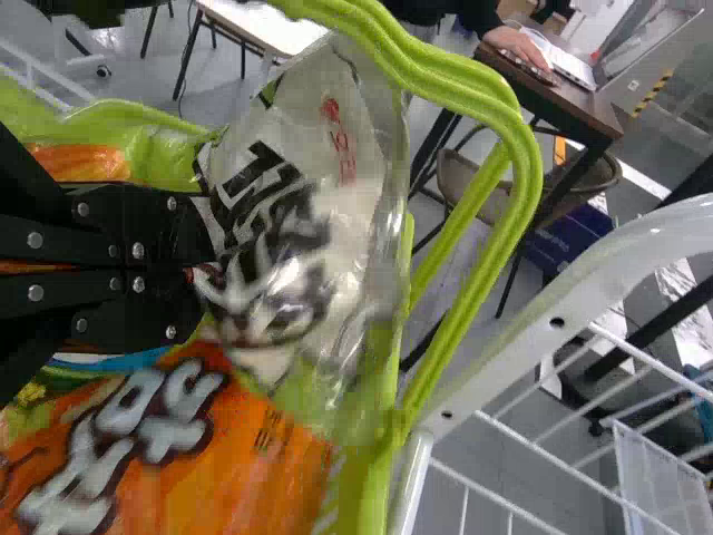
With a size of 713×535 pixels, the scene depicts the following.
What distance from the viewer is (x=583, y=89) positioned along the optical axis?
105.2cm

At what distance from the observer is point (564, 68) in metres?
1.066

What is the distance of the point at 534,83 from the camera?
87.3 cm

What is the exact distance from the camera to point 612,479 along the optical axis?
1.538 m

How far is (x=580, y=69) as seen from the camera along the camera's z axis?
1.159m

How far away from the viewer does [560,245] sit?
228.6 cm

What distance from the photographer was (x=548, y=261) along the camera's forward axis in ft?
7.685
